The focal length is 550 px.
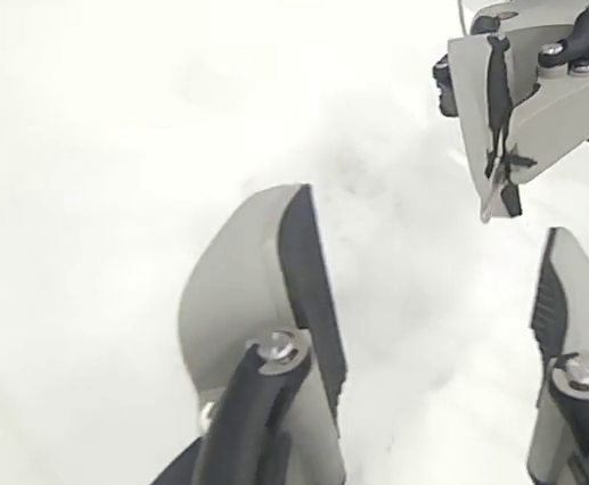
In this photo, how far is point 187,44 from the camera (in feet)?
1.251

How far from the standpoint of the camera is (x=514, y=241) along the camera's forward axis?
1.228 ft

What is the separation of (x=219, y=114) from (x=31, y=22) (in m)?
0.114

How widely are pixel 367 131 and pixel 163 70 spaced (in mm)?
135

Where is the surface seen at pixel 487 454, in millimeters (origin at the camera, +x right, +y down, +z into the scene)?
(102, 117, 281)

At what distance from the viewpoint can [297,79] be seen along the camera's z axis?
15.61 inches

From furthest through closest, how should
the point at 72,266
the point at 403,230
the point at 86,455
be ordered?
the point at 403,230
the point at 72,266
the point at 86,455

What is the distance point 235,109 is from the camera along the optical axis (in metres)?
0.362

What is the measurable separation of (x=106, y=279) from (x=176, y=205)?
54mm

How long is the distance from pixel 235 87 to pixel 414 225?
0.481 ft

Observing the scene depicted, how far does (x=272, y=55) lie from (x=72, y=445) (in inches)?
10.89

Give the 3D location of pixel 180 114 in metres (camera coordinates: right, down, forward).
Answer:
(-0.065, -0.076, 0.349)

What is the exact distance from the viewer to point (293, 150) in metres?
0.357

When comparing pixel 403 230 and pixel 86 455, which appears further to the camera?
pixel 403 230

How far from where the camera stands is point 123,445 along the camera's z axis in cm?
24.4

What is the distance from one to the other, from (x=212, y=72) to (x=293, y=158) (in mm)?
80

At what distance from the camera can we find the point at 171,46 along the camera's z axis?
1.236 ft

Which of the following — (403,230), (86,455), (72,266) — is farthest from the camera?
(403,230)

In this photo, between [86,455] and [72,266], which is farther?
[72,266]

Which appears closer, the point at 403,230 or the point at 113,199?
the point at 113,199

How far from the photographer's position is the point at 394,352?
0.299m

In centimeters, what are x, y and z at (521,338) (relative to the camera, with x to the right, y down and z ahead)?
(14.3, 6.3, 32.9)

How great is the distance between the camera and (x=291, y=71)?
39.8 cm
